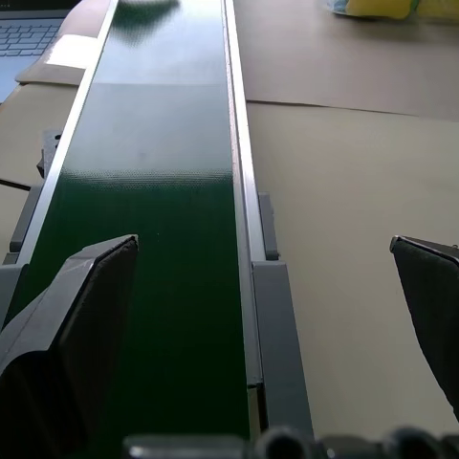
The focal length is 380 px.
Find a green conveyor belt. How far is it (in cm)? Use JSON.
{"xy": [146, 172], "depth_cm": 17.6}
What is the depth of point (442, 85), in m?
0.32
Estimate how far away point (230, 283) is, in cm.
14.1
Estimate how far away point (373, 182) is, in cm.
24.7
